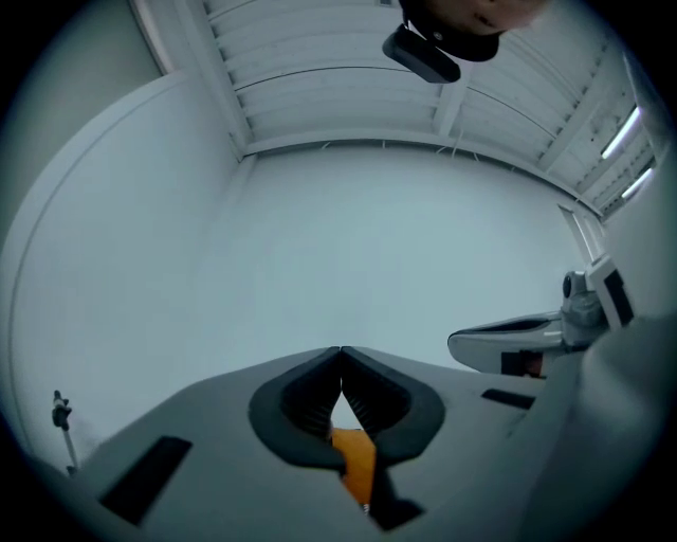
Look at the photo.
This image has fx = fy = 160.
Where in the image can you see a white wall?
x=349, y=233

